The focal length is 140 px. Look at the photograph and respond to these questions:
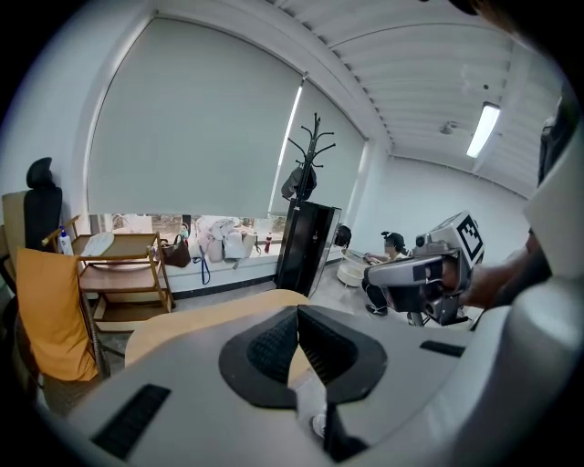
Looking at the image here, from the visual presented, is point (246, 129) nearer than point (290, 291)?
No

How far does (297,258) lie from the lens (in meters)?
1.293

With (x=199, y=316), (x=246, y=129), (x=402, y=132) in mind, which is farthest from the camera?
(x=402, y=132)

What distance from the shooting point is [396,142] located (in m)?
2.237

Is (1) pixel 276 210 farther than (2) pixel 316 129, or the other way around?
(1) pixel 276 210

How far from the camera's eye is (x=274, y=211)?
5.128 feet

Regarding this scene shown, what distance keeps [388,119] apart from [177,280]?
11.870 feet

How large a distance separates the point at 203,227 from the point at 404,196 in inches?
141.40

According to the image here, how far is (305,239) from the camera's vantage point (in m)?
1.244

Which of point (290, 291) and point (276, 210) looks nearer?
point (290, 291)

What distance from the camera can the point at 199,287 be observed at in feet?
3.529

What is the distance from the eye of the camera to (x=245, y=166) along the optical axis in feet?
3.847

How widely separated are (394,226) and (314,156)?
105.60 inches

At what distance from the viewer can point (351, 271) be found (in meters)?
1.845

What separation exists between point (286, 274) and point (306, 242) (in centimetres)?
37.0

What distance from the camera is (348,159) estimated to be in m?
2.002

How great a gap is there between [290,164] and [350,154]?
1244 millimetres

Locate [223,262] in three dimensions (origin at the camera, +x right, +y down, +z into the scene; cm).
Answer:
(-64.1, 24.7, 115.9)

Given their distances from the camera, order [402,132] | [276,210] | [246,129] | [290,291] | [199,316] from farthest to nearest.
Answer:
[402,132] → [276,210] → [246,129] → [290,291] → [199,316]

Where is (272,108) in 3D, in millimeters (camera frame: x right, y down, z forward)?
(-211, -1257, 1067)

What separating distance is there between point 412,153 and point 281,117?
2933 millimetres

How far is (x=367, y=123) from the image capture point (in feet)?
5.710

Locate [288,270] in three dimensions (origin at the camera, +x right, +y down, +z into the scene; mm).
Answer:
(-48, 343, 1304)
